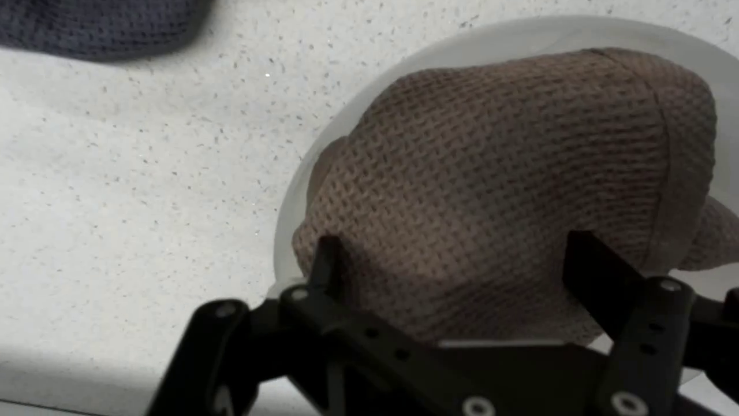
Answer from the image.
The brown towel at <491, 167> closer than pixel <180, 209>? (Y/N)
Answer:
Y
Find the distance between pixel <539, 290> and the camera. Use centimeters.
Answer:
Around 14.9cm.
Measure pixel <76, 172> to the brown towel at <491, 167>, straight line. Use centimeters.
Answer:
Roughly 24.9cm in a straight line.
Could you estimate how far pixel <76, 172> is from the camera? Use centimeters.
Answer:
I'd estimate 25.6cm.
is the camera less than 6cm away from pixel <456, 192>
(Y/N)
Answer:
N
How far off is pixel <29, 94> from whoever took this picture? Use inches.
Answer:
It's about 9.1in away.
